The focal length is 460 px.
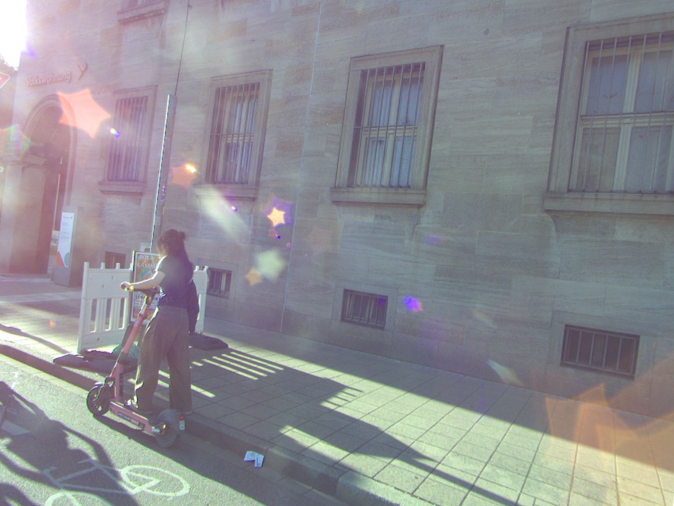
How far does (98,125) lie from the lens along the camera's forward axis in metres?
11.6

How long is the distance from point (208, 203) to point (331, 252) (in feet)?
10.3

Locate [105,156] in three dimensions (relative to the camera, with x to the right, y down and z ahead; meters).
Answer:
(-5.75, -2.30, 11.33)

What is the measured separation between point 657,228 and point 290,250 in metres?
5.44

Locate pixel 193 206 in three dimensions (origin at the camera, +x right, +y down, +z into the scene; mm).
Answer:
(-3050, -958, 9720)

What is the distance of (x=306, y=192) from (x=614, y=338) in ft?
17.0

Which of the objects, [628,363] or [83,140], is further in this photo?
[83,140]

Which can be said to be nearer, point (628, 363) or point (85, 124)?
point (628, 363)

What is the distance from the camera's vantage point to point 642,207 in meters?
5.75

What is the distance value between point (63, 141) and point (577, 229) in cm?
1486

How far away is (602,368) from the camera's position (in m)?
5.94

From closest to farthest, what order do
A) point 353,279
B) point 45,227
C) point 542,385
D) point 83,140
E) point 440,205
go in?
point 542,385
point 440,205
point 353,279
point 83,140
point 45,227

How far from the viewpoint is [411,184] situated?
771cm

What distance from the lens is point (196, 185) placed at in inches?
375

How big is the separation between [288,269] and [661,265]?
5.52 m

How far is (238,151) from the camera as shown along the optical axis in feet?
30.2

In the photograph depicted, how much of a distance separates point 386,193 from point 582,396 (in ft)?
12.7

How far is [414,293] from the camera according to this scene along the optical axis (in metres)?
7.16

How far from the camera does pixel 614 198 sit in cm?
588

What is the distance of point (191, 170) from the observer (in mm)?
9788

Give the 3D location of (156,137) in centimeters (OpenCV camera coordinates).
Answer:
(-413, -254, 1048)

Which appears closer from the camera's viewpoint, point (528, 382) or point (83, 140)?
point (528, 382)

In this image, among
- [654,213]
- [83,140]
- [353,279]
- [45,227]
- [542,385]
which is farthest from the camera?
[45,227]
